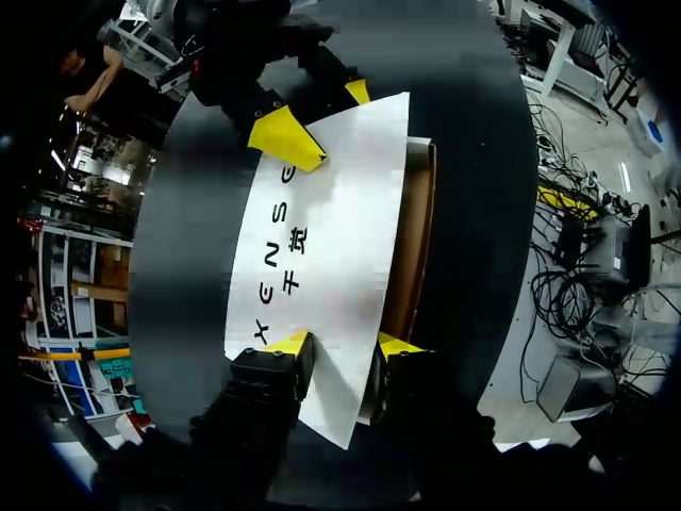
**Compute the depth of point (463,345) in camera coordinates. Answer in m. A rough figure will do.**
The depth is 0.14 m.

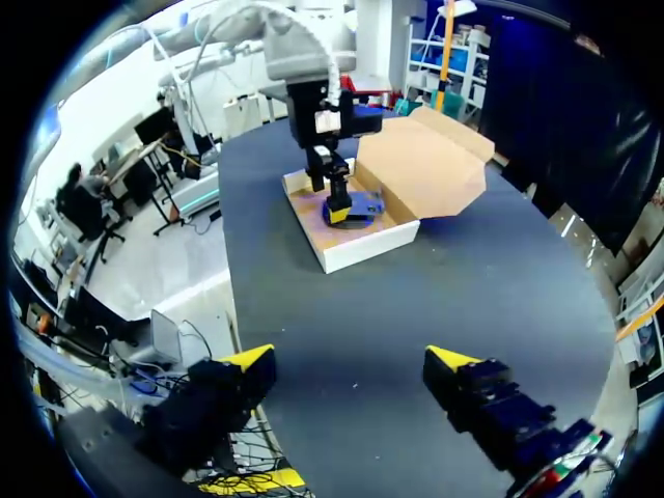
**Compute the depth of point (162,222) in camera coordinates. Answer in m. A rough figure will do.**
The depth is 1.49 m.

